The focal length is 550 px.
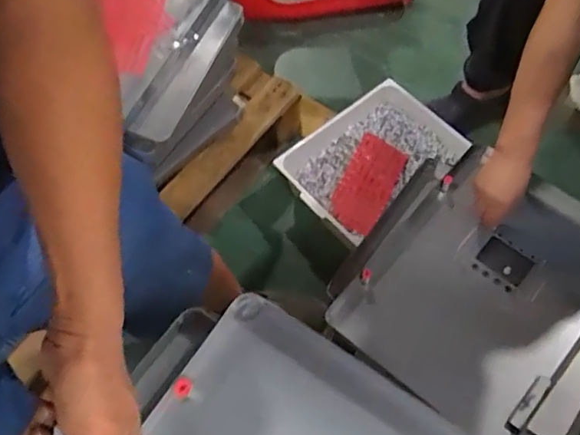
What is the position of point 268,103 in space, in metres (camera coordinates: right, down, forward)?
(-0.045, -0.245, 1.235)

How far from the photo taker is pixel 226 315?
543mm

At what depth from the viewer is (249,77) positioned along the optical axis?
1.34 meters

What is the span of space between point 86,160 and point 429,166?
34.43 inches

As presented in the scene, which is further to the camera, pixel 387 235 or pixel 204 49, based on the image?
pixel 204 49

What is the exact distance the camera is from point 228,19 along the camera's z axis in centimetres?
112.0

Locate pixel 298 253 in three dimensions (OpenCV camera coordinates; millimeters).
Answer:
(20, 89, 1320)

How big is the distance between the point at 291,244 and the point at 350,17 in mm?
673

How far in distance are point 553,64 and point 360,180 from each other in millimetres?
486

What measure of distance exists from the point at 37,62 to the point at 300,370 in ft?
1.14

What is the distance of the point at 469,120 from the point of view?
134.1 centimetres

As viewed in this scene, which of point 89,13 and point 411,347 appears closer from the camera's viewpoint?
point 89,13

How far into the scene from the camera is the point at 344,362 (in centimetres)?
51.7

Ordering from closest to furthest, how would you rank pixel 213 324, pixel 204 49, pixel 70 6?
pixel 70 6 → pixel 213 324 → pixel 204 49

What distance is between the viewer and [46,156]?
0.32 meters

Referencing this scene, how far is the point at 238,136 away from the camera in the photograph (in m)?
1.26

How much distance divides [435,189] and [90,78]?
32.27 inches

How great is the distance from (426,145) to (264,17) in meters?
0.64

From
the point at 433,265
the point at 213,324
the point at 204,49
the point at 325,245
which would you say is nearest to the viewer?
the point at 213,324

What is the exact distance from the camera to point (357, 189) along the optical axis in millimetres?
1235

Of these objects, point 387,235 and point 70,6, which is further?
point 387,235

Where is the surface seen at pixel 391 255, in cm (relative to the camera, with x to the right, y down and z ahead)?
(18.2, 6.9, 98.6)

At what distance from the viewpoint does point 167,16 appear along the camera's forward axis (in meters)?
1.13
